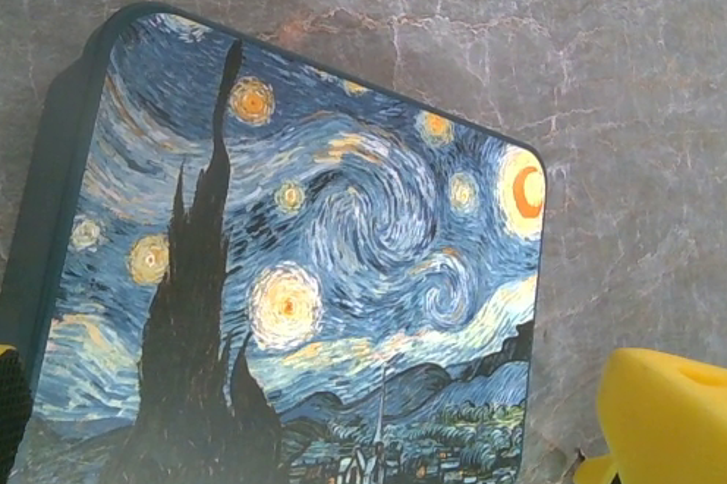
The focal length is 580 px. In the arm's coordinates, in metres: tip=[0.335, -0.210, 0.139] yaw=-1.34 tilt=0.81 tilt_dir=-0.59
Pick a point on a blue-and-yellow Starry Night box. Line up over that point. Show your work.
Blue-and-yellow Starry Night box: pixel (267, 307)
Going straight down, the gripper lands at: (177, 322)
Error right in the image ≈ 0.025 m
Error up in the image ≈ 0.001 m
Image right, in the arm's axes = (cos(yaw), sin(yaw)) = (cos(-1.34), sin(-1.34)) = (0.229, -0.973)
Image up, in the arm's axes = (-sin(yaw), cos(yaw)) = (0.973, 0.229)
Move = error right × image right + error up × image up = 0.025 × (0.229, -0.973) + 0.001 × (0.973, 0.229) = (0.007, -0.024) m
Target = tip + move = (0.335, -0.210) + (0.007, -0.024) = (0.342, -0.234) m
Distance to move = √(0.007² + (-0.024)²) = 0.025 m
Lined up already (within 0.02 m)? 0.025 ≥ 0.02, so no
